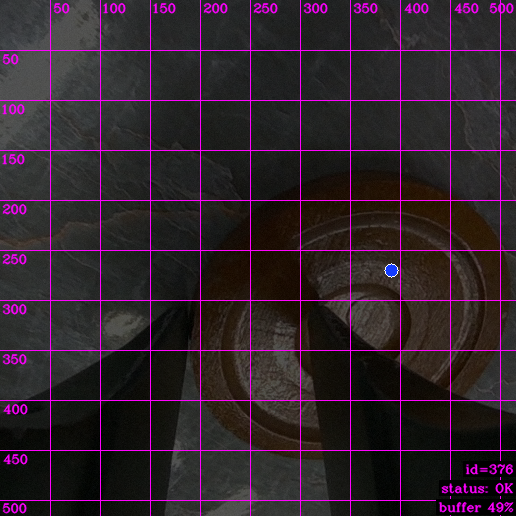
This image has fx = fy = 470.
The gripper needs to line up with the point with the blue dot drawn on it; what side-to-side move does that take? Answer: Should be 4.5 cm right.
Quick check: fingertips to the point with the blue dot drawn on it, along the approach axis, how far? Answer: Around 0.9 cm to go.
